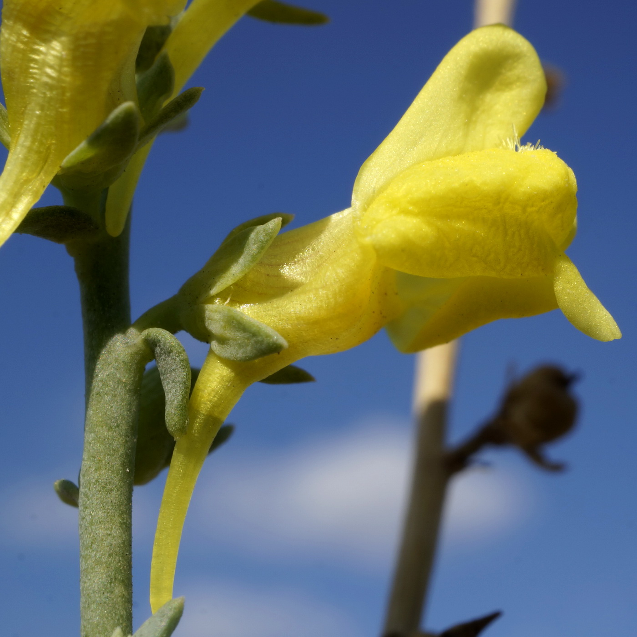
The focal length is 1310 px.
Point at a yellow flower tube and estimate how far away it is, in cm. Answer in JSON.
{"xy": [409, 248], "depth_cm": 5.0}
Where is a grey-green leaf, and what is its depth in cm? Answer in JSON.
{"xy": [172, 377], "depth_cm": 4.8}
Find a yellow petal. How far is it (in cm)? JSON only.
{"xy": [474, 215], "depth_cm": 5.1}
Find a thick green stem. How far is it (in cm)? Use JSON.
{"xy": [100, 283], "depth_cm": 5.1}
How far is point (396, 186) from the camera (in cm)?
5.2
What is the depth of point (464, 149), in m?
0.055
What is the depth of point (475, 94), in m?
0.056
